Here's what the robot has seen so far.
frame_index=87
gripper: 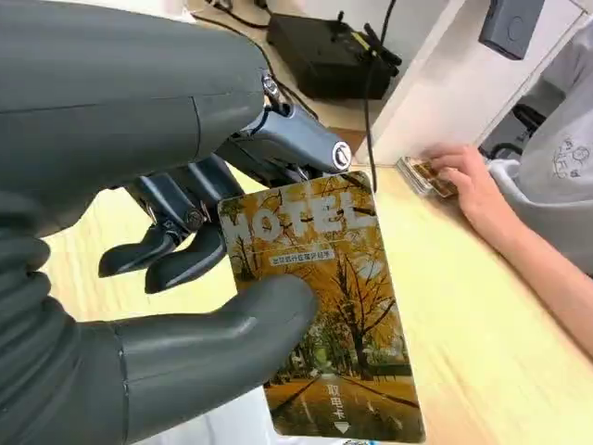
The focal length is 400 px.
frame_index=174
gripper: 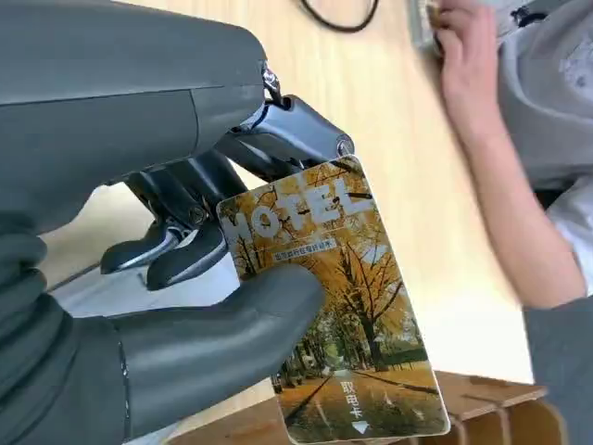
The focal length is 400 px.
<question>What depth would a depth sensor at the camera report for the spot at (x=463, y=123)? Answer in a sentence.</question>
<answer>From where the picture was taken, the spot at (x=463, y=123) is about 42.0 cm away.</answer>
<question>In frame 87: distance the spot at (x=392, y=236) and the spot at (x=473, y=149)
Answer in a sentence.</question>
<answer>In the real scene, the spot at (x=392, y=236) and the spot at (x=473, y=149) are separated by 18.7 cm, point to point.</answer>
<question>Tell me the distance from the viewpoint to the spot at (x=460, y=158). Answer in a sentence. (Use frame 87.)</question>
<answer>From the lens, the spot at (x=460, y=158) is about 47.8 cm away.</answer>
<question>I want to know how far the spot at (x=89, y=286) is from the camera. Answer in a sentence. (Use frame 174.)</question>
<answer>The distance between the lens and the spot at (x=89, y=286) is 21.9 cm.</answer>
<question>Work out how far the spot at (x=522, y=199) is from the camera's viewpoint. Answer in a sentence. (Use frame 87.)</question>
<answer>Seen from the camera, the spot at (x=522, y=199) lies at a depth of 56.2 cm.</answer>
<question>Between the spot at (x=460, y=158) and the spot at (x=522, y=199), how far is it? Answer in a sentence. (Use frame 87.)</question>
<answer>The 3D distance between the spot at (x=522, y=199) and the spot at (x=460, y=158) comes to 16.0 cm.</answer>
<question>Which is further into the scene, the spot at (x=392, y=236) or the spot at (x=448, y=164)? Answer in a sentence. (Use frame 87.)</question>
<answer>Between the spot at (x=392, y=236) and the spot at (x=448, y=164), the one lying at greater depth is the spot at (x=448, y=164).</answer>
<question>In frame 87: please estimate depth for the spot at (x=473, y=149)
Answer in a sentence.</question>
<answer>The spot at (x=473, y=149) appears at a camera distance of 48.4 cm.</answer>
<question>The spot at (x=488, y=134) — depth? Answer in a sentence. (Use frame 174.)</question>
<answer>The distance from the camera to the spot at (x=488, y=134) comes out to 41.6 cm.</answer>
